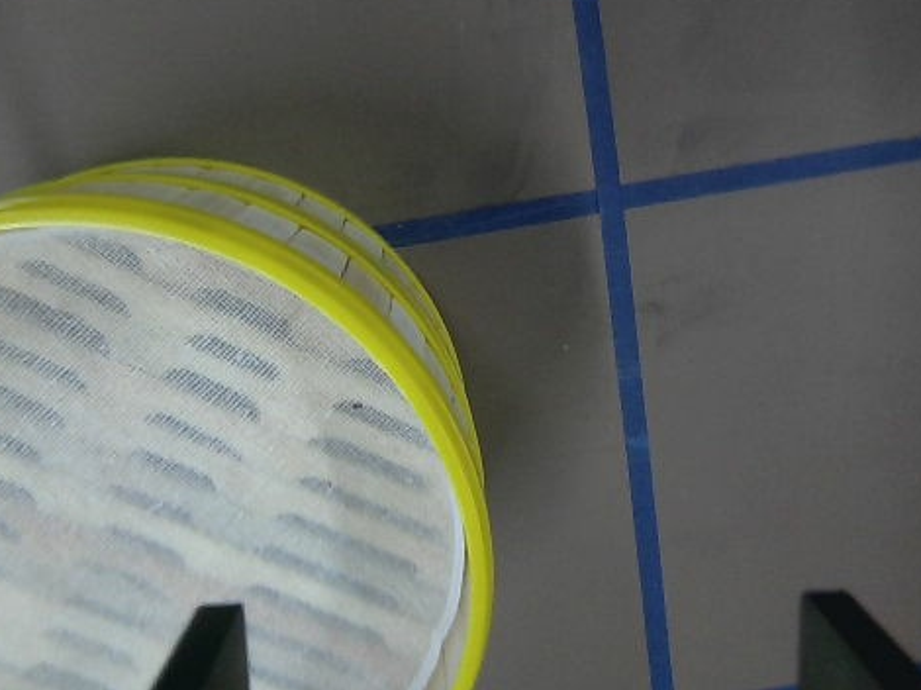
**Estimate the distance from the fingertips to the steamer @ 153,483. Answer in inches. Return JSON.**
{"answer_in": 6.4}

